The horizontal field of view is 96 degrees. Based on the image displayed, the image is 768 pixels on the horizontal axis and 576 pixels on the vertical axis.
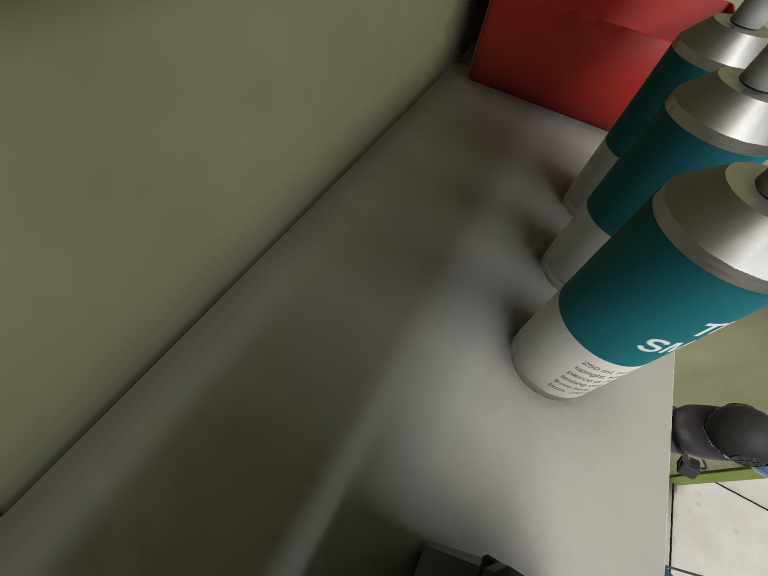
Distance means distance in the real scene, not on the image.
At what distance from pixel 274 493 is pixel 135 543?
0.061 m

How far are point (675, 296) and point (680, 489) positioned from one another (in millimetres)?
2066

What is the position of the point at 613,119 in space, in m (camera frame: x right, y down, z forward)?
(0.250, -0.184, 0.377)

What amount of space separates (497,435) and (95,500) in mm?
203

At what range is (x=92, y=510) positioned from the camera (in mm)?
160

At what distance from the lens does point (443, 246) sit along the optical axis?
271 mm

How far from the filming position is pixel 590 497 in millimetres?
185

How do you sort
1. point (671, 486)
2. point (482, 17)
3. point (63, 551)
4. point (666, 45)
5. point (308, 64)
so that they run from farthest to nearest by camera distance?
point (671, 486)
point (482, 17)
point (666, 45)
point (308, 64)
point (63, 551)

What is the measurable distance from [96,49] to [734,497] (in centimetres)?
241.0

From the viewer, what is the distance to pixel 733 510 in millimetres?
1512

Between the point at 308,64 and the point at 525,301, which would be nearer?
the point at 308,64

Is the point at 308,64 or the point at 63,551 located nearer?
the point at 63,551

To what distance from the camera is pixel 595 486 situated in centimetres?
18.8

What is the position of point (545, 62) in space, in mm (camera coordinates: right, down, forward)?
(173, -241, 370)

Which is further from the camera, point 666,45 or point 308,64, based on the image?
point 666,45

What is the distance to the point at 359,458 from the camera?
18.3cm

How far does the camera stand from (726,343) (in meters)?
0.928

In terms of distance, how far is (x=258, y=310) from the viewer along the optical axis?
0.224m

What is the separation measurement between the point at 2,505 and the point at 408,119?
15.59 inches

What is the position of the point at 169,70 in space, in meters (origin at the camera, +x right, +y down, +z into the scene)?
(-0.083, -0.084, 0.134)

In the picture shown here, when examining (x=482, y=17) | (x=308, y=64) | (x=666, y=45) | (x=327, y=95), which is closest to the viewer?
(x=308, y=64)

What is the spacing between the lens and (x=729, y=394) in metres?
1.048

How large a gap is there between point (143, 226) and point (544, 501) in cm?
23.9
